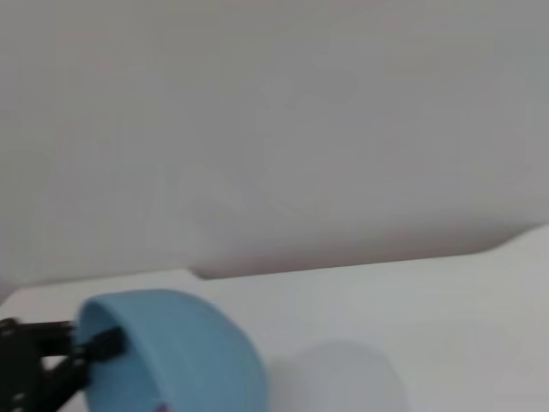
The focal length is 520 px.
delta depth pixel (x=1, y=264) vs pixel (x=395, y=53)?
A: 14.8 inches B: 29.0 inches

A

What is the Euclidean distance between pixel (x=250, y=209) and pixel (x=1, y=264)?
A: 17.0 inches B: 32.9 inches C: 8.8 inches

A

I need the actual distance from pixel (x=112, y=145) to pixel (x=123, y=195), not the on-screen one.
A: 1.3 inches B: 2.8 inches C: 4.1 inches D: 1.9 inches

B

Please report the distance between the lens and pixel (x=112, y=145).
A: 185.1 inches B: 41.5 inches C: 19.7 inches D: 87.7 inches

C

